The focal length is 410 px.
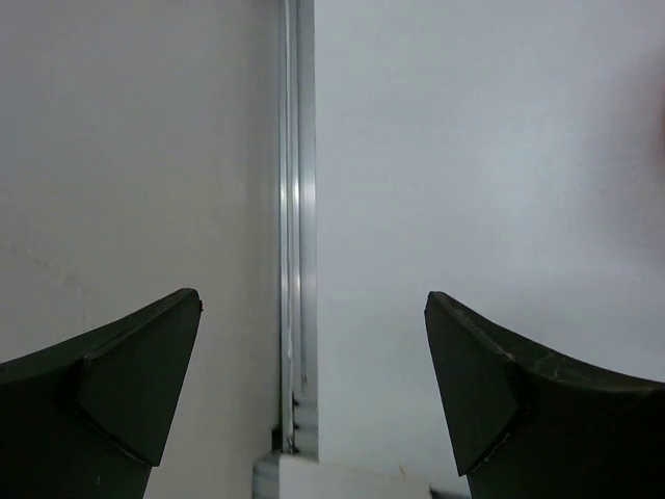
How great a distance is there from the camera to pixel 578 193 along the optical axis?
0.376 m

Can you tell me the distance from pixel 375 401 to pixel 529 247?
0.760ft

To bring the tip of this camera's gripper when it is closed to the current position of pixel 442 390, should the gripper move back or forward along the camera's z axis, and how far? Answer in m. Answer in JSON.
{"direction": "back", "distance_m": 0.023}

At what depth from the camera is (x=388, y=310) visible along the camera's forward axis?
0.458 m

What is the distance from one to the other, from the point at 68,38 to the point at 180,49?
0.422ft

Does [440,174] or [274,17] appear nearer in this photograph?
[440,174]

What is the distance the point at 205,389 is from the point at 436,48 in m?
0.461

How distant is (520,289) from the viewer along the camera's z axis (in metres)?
0.395

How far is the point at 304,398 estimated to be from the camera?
0.524 metres

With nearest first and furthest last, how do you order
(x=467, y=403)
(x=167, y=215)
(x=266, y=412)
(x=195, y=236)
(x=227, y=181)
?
(x=467, y=403), (x=167, y=215), (x=195, y=236), (x=227, y=181), (x=266, y=412)

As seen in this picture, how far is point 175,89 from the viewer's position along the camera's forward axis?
1.424ft

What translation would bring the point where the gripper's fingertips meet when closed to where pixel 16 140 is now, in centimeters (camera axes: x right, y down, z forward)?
(-22.3, -10.0, 14.9)

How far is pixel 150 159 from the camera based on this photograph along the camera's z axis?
40.4 centimetres

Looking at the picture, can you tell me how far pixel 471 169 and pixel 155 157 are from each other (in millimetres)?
324

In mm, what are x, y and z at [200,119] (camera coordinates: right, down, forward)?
(-143, -154, 465)

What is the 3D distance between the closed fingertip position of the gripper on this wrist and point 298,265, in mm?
395

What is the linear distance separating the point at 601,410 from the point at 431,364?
39.7cm

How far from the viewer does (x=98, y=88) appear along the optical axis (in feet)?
1.170

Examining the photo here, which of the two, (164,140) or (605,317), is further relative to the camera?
(164,140)

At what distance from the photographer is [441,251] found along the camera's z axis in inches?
17.09

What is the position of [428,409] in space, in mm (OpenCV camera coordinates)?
(110, 164, 429)

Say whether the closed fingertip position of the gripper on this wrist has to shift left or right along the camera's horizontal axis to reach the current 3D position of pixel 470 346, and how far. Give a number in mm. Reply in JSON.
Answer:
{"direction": "right", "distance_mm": 42}

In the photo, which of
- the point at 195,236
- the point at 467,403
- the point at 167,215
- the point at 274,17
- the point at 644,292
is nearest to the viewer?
the point at 467,403

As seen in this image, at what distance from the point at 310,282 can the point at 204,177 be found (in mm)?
183

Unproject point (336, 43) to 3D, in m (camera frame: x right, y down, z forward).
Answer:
(0.015, -0.269, 0.519)

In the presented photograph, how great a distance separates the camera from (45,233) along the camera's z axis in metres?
0.315

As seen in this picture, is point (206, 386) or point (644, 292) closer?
point (644, 292)
